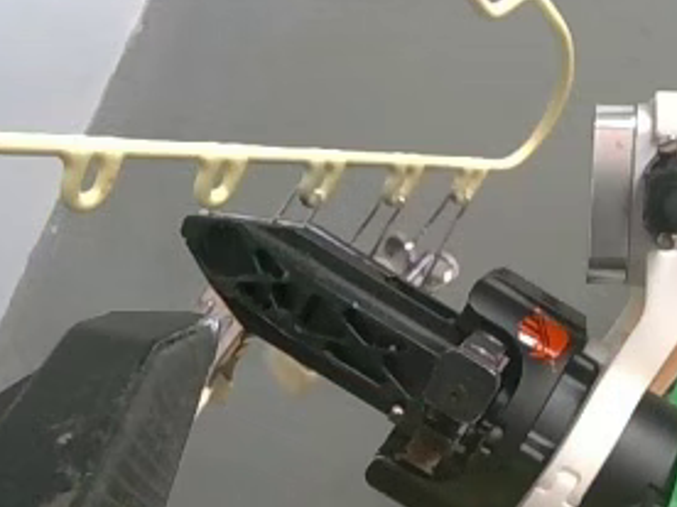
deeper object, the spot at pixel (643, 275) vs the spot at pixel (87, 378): the spot at pixel (643, 275)
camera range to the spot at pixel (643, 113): 8.3 inches
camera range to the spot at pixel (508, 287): 8.4 inches
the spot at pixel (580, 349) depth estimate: 8.1 inches
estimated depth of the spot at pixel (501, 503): 8.2 inches
